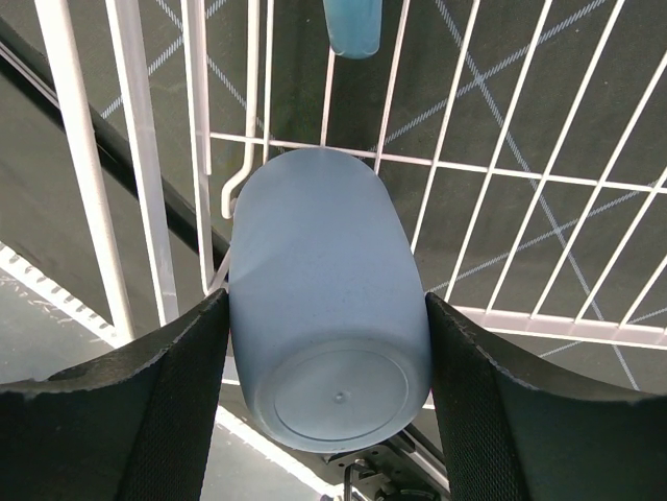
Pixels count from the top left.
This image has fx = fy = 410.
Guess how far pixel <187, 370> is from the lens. Approximately 10 cm.
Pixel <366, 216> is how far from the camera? Approximately 14 cm.
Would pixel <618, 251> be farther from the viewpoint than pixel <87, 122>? Yes.
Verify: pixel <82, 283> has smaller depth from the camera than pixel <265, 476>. Yes.
